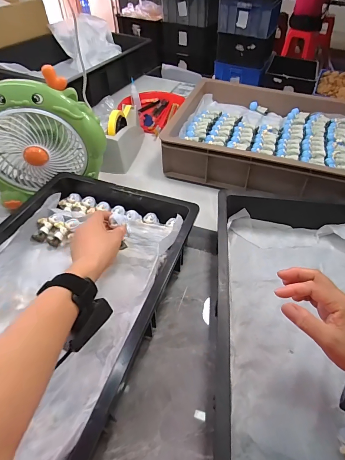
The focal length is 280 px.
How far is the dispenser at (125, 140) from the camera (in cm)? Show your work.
Edge pixels: (130, 105), (118, 174)
Physical size ≈ 19.0 cm
Size in pixels = √((130 - 118)² + (174 - 105)²) = 70 px
Distance = focal length × physical size / size in pixels = 280 × 19.0 / 70 = 76.0 cm
